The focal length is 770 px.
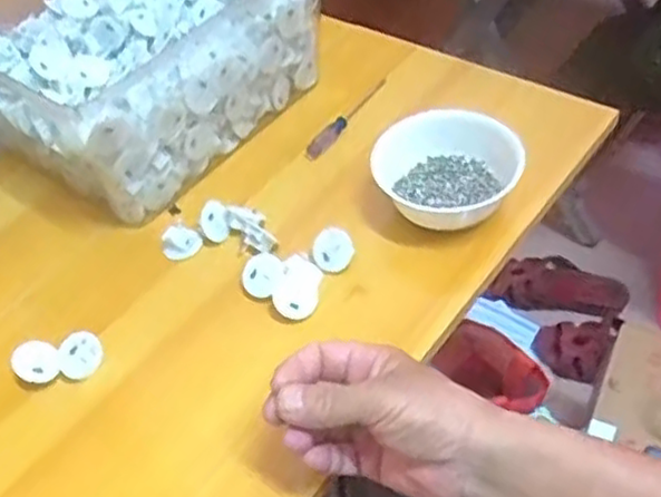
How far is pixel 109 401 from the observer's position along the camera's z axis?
569mm

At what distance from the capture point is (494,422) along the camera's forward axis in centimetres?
40.0

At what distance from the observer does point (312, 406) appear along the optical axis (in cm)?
41.8

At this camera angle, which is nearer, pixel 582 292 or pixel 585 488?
pixel 585 488

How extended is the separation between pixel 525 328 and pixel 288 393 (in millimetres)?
750

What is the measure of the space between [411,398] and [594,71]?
75.1cm

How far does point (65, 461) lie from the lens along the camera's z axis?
53.3 centimetres

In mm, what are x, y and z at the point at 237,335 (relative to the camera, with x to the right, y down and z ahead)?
(-69, 65, 573)

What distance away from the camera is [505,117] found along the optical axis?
29.84 inches

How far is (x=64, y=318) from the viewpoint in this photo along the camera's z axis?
619 mm

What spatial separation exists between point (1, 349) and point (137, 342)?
107 mm

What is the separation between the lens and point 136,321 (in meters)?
0.613

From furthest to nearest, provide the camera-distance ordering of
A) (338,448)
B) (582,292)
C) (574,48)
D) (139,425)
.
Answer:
1. (582,292)
2. (574,48)
3. (139,425)
4. (338,448)

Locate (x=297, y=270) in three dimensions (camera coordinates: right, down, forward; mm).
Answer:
(-25, 16, 572)

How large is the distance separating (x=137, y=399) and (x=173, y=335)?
57mm

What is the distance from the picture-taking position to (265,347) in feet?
1.825

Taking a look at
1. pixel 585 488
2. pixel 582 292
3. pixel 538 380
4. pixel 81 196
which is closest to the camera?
pixel 585 488

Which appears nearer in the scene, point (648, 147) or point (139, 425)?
point (139, 425)

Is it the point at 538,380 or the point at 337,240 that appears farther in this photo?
the point at 538,380

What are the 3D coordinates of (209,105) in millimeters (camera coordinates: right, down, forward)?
(-101, -119, 641)

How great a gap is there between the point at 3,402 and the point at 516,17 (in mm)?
788

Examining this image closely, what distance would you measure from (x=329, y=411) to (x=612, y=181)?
2.928ft

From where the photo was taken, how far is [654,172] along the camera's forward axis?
1.163m
